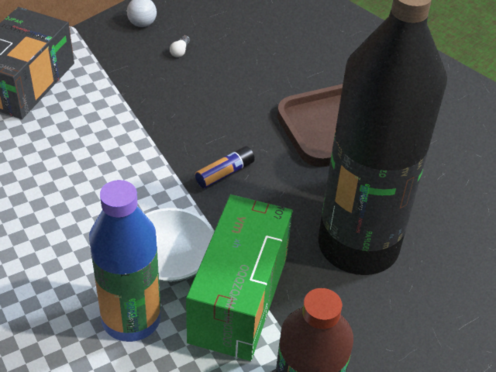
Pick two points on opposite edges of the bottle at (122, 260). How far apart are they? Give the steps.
True size ≈ 5.6 cm
Edges: (92, 262), (157, 258)
Apparent size = sqrt((157 - 92)^2 + (262 - 258)^2) = 65 px
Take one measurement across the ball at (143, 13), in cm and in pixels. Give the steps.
True size ≈ 3.8 cm
Edges: (127, 13), (156, 13)
Apparent size = 156 - 127 = 29 px
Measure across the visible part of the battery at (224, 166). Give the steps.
True size ≈ 7.2 cm
Edges: (197, 181), (252, 152)
Apparent size = sqrt((252 - 197)^2 + (181 - 152)^2) = 62 px
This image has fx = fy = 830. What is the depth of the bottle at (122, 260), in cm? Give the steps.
Depth = focal length * true size / apparent size = 830 * 5.6 / 65 = 71.5 cm
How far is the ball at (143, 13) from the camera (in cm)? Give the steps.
Depth = focal length * true size / apparent size = 830 * 3.8 / 29 = 108.8 cm
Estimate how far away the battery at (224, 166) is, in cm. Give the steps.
Depth = focal length * true size / apparent size = 830 * 7.2 / 62 = 96.4 cm
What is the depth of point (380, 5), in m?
2.76
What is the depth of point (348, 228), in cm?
81.8
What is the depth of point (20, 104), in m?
0.98
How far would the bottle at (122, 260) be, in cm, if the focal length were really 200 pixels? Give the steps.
Depth = focal length * true size / apparent size = 200 * 5.6 / 65 = 17.2 cm
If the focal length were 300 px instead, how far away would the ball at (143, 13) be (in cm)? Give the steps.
Depth = focal length * true size / apparent size = 300 * 3.8 / 29 = 39.3 cm
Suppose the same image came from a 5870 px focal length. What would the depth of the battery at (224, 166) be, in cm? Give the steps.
Depth = focal length * true size / apparent size = 5870 * 7.2 / 62 = 681.7 cm
